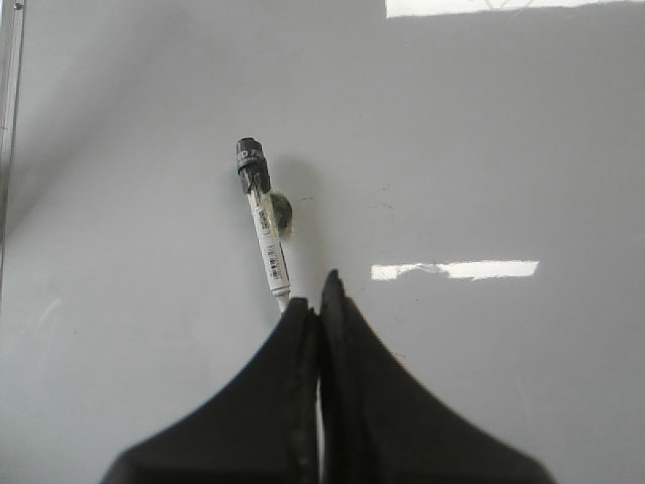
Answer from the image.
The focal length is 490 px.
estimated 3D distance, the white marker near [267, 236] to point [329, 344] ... 25.0 cm.
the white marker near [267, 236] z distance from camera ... 34.9 cm.
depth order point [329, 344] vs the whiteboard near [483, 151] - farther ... The whiteboard near [483, 151].
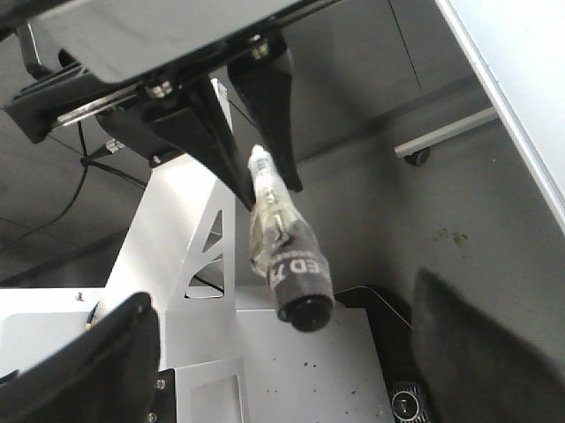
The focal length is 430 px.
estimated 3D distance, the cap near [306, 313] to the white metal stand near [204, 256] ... 41.0 cm.
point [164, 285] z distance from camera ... 52.6 cm.
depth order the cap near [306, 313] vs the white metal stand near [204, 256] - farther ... The white metal stand.
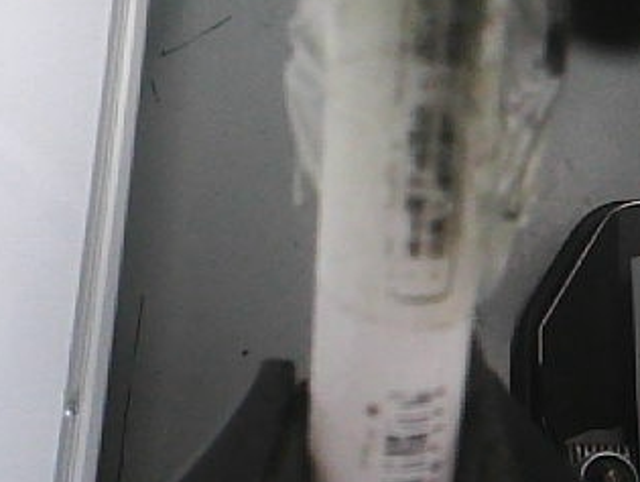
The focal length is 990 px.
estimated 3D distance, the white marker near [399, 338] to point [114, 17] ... 35.3 cm.
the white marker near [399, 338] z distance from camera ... 9.1 cm.
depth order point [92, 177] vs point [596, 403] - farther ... Point [596, 403].
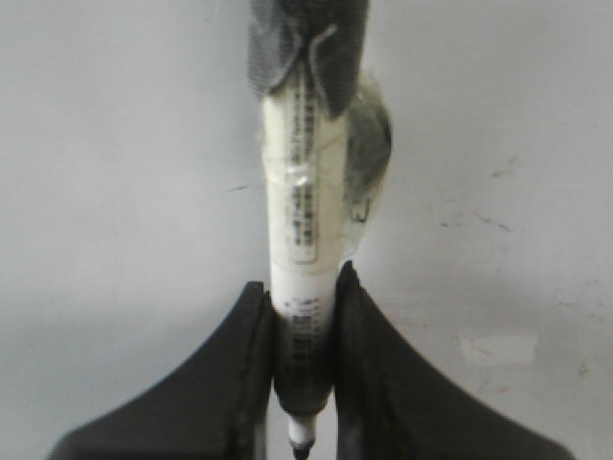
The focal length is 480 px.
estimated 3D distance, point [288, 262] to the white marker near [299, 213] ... 1.2 cm.
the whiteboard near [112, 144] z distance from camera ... 11.9 cm.
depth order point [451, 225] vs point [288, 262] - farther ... Point [451, 225].
